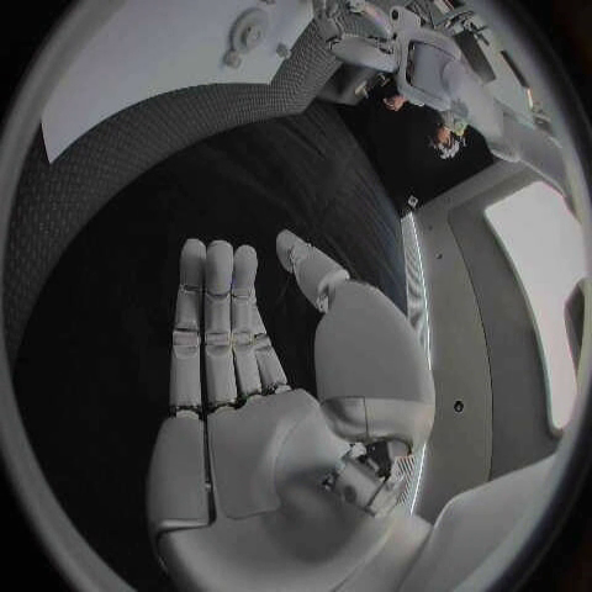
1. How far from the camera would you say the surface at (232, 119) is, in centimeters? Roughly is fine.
Around 26 cm.
